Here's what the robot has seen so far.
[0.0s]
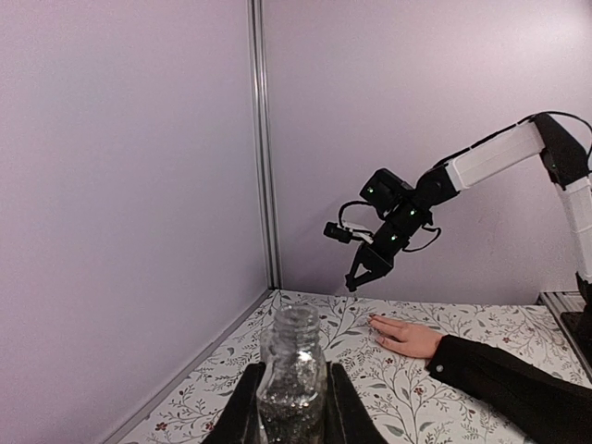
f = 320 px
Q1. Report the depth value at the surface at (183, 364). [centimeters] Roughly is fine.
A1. around 53 centimeters

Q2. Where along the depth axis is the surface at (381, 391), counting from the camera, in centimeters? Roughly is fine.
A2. around 43 centimeters

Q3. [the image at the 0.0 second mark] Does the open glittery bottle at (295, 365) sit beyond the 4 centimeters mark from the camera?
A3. yep

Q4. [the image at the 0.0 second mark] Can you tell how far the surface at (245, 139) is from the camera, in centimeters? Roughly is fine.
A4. around 73 centimeters

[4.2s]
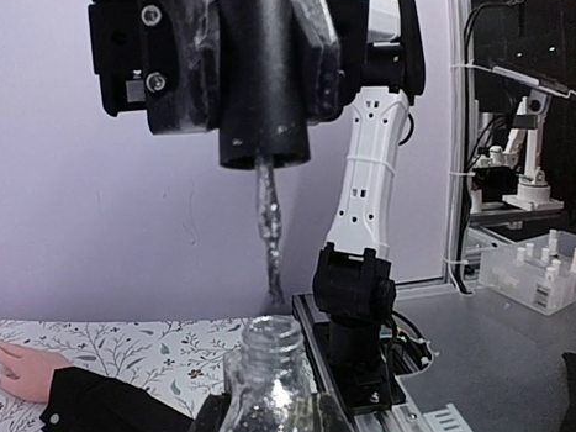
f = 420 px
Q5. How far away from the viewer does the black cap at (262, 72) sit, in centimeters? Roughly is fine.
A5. around 7 centimeters

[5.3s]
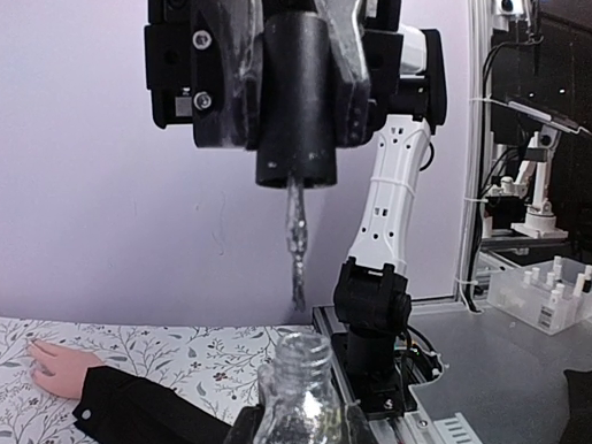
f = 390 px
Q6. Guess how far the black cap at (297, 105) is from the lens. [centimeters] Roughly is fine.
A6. around 7 centimeters

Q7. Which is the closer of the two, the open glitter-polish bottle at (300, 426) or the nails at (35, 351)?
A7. the open glitter-polish bottle

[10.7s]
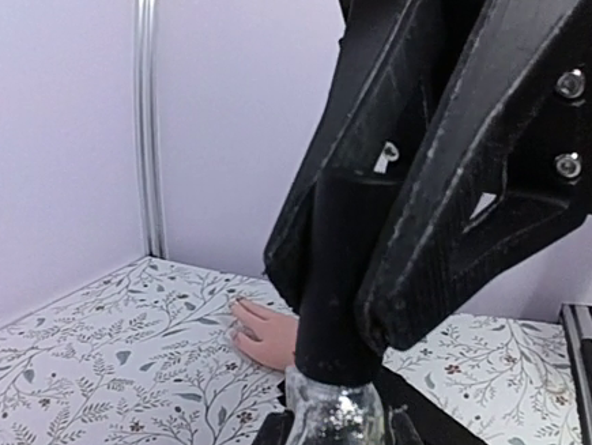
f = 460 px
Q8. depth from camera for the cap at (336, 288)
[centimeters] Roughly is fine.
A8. around 7 centimeters

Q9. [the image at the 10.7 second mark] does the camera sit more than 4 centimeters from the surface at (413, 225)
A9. yep

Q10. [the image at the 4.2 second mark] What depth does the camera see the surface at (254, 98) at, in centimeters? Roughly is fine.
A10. around 7 centimeters

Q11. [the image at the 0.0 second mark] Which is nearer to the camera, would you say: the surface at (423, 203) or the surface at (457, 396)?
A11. the surface at (457, 396)

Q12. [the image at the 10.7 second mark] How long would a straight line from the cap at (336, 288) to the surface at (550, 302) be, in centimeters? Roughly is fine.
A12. around 68 centimeters

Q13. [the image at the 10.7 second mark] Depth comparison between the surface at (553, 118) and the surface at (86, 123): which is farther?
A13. the surface at (86, 123)

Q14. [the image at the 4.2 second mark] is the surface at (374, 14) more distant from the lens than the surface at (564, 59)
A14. nope

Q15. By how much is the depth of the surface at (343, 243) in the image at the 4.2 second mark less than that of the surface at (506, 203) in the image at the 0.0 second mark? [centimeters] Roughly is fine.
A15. 17 centimeters

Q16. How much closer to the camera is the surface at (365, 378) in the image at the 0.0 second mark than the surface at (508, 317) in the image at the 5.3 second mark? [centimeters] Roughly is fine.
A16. 16 centimeters

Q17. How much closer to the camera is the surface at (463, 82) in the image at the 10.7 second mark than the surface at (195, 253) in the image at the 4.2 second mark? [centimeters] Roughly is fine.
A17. 60 centimeters

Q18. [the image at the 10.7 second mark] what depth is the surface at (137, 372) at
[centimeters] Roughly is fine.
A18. around 49 centimeters

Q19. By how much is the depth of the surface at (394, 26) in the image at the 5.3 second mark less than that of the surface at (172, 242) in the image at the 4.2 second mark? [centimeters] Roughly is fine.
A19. 52 centimeters

